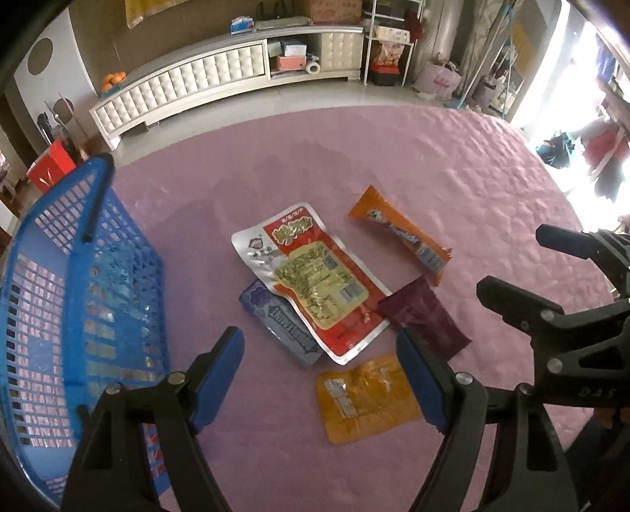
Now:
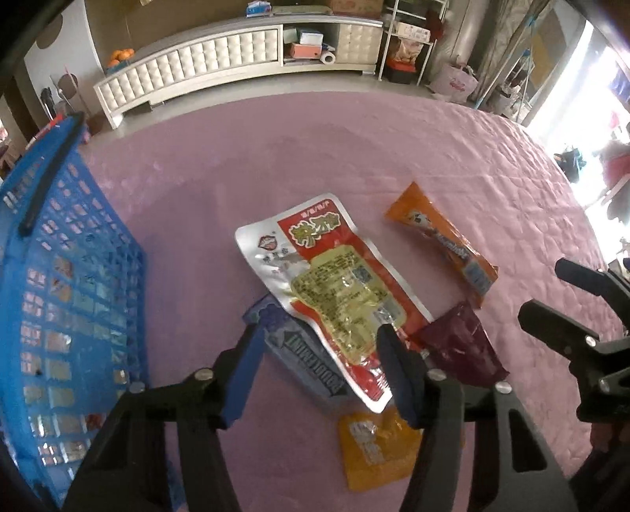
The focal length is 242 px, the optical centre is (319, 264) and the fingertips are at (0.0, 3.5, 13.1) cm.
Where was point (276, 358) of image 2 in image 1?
[263, 325]
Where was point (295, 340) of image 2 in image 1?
[277, 311]
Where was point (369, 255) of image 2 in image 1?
[335, 247]
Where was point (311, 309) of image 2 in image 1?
[289, 290]
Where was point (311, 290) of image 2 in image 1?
[289, 276]
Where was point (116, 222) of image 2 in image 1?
[139, 235]
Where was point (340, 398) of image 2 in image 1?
[313, 355]
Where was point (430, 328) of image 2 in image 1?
[388, 301]
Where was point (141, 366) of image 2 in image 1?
[162, 347]
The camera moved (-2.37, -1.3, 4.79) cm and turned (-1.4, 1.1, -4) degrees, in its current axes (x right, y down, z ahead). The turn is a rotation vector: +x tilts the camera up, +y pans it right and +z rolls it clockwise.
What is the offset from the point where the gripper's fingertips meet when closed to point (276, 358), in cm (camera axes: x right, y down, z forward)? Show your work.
Same point in image 1: (263, 325)
Lens distortion: too large to triangulate
Depth ≈ 14.0 cm
Right of the camera ≈ -2.6 cm
Down from the camera ≈ 5.9 cm
Offset = (right, down, depth) − fingertips = (-2.6, 5.9, 14.0) − (0.0, 3.5, 13.1) = (-2.6, 2.4, 0.9) cm
Between the fingers? no
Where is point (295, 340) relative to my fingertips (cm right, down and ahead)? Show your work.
Same point in image 1: (277, 311)
Lens distortion: small
Corrected for the turn = (277, 311) rotated by (1.4, -1.1, 4) degrees = (269, 302)
Parallax in y = 302 − 340 = -38 px
Pixels from centre = 302 − 264 = 38 px
Depth = (focal length × move down − pixels from centre × move ahead) ÷ parallax = (242 × (-1.3) − 38 × 4.79) ÷ (-38) = (-314.6 − 182.02) ÷ (-38) = -496.62 ÷ (-38) = 13.1 cm
Right of the camera ≈ -1.3 cm
Down from the camera ≈ 4.3 cm
Offset = (right, down, depth) − fingertips = (-1.3, 4.3, 13.1) − (0.0, 3.5, 13.1) = (-1.3, 0.8, 0.0) cm
Between the fingers? yes
